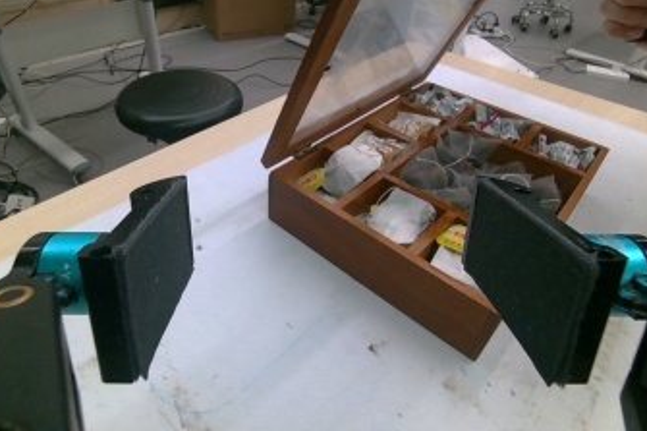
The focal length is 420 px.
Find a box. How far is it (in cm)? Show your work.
Position in the image: (248, 0)
Endpoints: (203, 3), (294, 3)
Size in the image = 294 − 203 = 91 px
Physical size ≈ 55.5 cm
Distance = focal length × physical size ÷ size in the image = 420 × 55.5 ÷ 91 = 256.2 cm
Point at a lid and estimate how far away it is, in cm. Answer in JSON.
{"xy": [398, 12], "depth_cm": 30.5}
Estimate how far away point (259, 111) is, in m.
0.545
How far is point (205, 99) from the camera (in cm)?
102.7
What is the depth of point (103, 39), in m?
1.681
